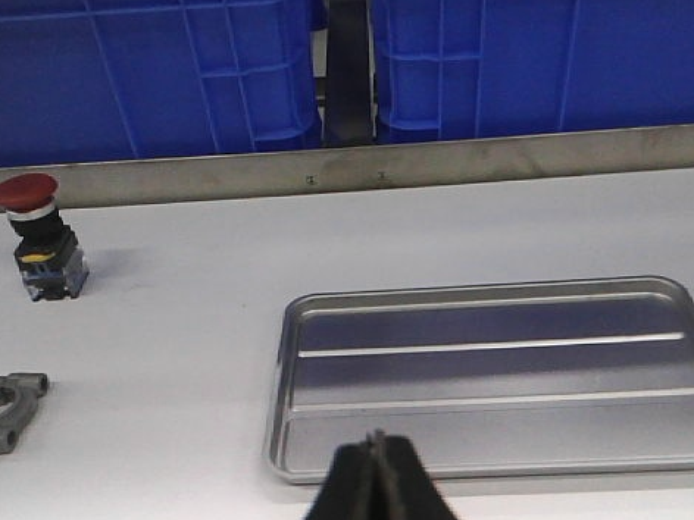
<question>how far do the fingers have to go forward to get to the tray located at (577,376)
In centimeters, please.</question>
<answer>Approx. 23.5 centimeters.</answer>
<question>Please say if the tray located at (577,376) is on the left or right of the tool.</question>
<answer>Right.</answer>
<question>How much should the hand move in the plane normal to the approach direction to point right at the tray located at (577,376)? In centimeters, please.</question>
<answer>Right: 10.9 centimeters; down: 9.8 centimeters.</answer>
